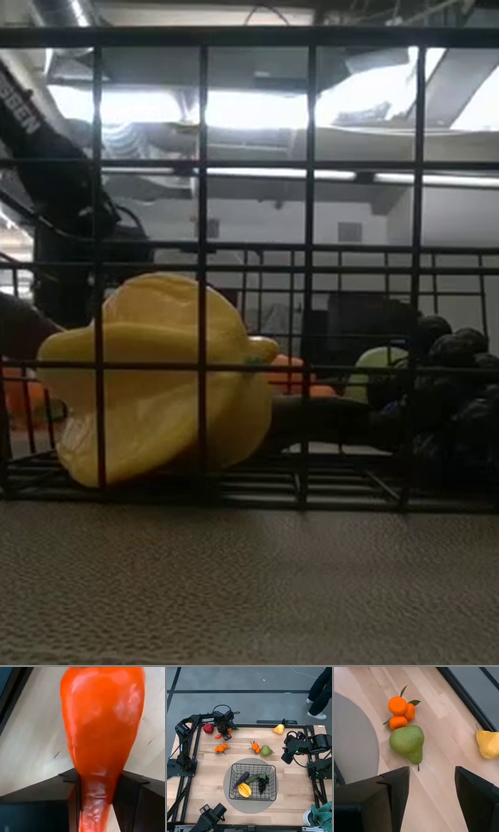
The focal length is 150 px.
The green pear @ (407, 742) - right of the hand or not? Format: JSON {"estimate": false}
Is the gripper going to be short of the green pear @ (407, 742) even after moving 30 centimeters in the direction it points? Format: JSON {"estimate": false}
